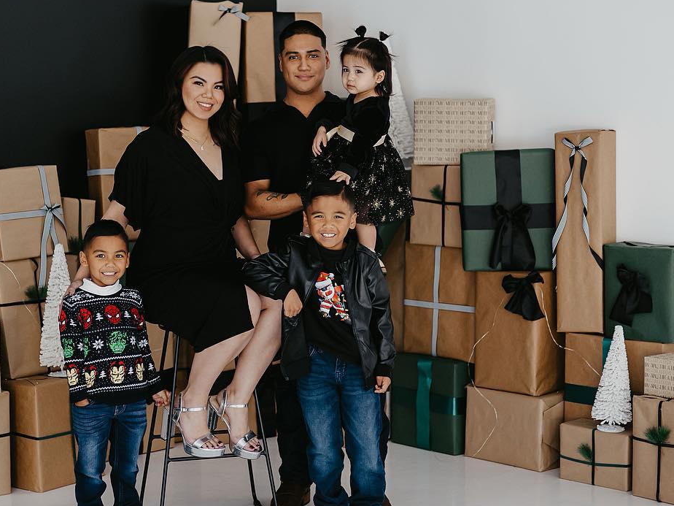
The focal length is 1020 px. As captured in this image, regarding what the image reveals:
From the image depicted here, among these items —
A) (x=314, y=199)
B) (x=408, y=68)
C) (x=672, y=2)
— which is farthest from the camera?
(x=408, y=68)

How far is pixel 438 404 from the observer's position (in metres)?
4.05

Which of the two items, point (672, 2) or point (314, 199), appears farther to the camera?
point (672, 2)

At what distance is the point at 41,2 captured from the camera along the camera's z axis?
13.1 ft

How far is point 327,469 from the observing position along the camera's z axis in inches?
119

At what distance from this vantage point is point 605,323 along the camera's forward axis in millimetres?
3700

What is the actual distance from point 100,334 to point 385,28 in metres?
2.27

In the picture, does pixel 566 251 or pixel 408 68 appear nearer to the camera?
pixel 566 251

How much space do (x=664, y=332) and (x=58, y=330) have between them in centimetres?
208

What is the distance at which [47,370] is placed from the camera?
369cm

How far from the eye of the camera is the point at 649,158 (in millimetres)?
3715

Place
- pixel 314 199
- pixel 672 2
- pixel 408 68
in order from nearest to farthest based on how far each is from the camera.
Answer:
pixel 314 199
pixel 672 2
pixel 408 68

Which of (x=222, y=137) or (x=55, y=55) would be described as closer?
(x=222, y=137)

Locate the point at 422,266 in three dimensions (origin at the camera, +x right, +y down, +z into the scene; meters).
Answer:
(0.35, 0.06, 4.16)

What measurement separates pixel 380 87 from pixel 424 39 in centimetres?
123

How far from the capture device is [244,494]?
348 centimetres

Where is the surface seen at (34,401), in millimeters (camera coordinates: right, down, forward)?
(-1041, 510, 3470)

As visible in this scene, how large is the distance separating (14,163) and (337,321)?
1678 millimetres

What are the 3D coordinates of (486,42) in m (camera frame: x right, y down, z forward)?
(0.61, -0.85, 4.17)

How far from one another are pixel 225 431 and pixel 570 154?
1.73 m

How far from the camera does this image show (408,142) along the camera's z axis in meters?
4.26

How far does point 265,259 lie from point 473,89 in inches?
63.5

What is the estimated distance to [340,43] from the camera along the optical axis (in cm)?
402
